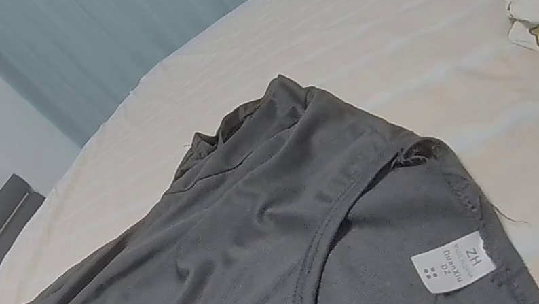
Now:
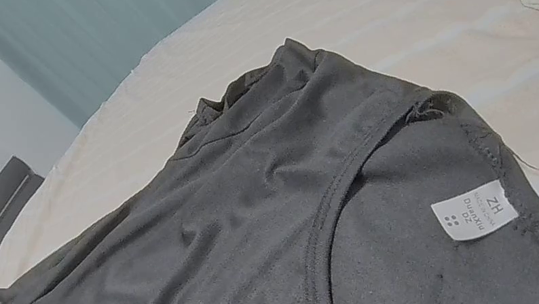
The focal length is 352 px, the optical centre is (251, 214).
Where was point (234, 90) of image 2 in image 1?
[228, 123]
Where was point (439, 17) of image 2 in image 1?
[428, 53]
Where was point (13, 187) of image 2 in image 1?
[13, 204]
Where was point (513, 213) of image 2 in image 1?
[491, 266]
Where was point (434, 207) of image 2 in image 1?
[414, 259]
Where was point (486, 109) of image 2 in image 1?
[470, 155]
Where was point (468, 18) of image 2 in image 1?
[456, 55]
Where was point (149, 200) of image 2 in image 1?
[145, 233]
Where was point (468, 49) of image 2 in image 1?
[455, 90]
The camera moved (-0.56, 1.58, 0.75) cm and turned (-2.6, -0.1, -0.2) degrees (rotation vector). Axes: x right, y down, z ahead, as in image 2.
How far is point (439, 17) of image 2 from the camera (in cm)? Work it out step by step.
Same point in image 1: (428, 53)
Lens distortion: too large to triangulate
Depth ≈ 23.1 cm
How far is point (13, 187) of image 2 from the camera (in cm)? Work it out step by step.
Same point in image 1: (13, 204)
Lens distortion: too large to triangulate
Depth ≈ 183.5 cm
